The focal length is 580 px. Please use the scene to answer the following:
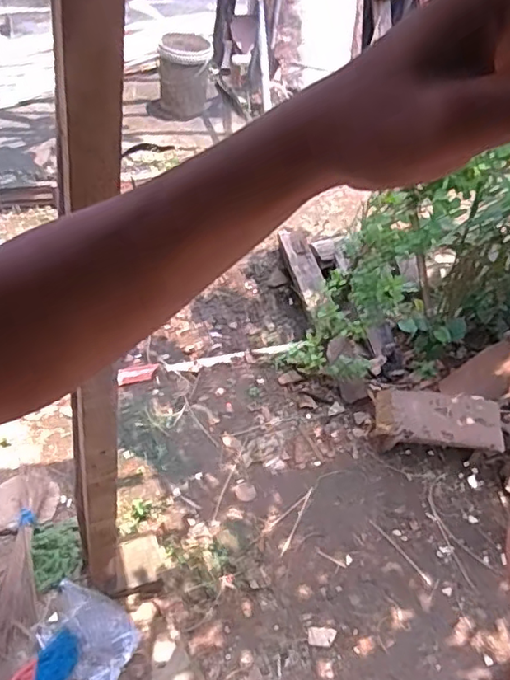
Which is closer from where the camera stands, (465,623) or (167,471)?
(465,623)

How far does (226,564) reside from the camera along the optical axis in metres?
1.67

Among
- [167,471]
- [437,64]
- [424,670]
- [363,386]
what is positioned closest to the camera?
[437,64]

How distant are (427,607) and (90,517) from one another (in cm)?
103.9

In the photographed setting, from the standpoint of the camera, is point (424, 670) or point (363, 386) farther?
point (363, 386)

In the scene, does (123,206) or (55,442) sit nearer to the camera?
(123,206)

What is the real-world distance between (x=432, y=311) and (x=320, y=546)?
4.175 ft

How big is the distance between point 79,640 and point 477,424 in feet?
4.48

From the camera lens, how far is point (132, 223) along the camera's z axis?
0.28 m

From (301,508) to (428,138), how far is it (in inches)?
70.84

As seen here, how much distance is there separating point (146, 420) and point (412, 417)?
924 millimetres

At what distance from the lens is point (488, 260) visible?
96.11 inches

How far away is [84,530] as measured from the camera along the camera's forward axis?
134.7cm

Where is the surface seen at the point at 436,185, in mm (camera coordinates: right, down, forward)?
(519, -440, 1683)

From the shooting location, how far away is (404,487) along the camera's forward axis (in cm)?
199.4

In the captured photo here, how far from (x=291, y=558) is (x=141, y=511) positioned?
1.565ft

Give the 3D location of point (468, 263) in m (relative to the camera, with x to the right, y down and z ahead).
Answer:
(0.901, -0.321, 2.479)

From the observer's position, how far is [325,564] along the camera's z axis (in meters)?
1.76

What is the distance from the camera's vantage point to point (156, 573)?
1543 mm

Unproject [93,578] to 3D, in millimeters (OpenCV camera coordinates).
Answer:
(-431, 636, 1524)

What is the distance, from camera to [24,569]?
1495 millimetres

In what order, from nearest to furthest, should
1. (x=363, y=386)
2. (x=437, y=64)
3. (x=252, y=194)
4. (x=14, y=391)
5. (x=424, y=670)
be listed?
1. (x=437, y=64)
2. (x=252, y=194)
3. (x=14, y=391)
4. (x=424, y=670)
5. (x=363, y=386)

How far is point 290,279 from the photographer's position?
276.3cm
